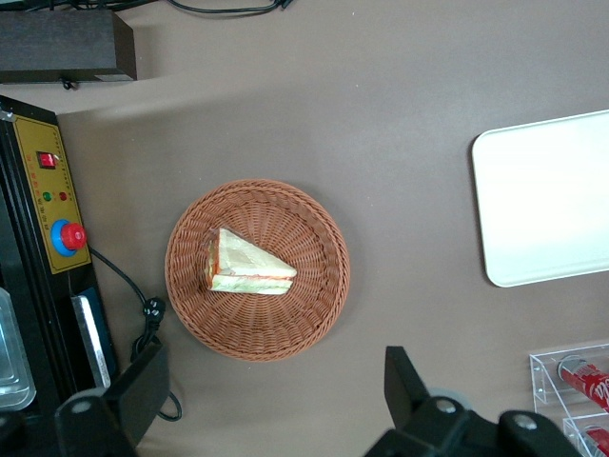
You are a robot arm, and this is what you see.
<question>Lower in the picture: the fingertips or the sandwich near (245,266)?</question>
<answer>In the picture, the fingertips appear lower than the sandwich near (245,266).</answer>
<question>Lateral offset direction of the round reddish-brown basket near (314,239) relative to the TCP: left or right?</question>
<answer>Right, judging by the image.</answer>
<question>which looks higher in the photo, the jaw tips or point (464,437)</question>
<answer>In the photo, the jaw tips appear higher than point (464,437).</answer>
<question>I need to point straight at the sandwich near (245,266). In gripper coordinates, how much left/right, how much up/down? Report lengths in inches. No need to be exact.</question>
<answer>Shift 3 inches left and 2 inches down.</answer>
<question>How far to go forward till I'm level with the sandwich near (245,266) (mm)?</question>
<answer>364 millimetres in the pointing direction.</answer>
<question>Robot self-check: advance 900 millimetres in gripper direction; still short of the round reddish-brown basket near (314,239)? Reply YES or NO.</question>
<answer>NO</answer>
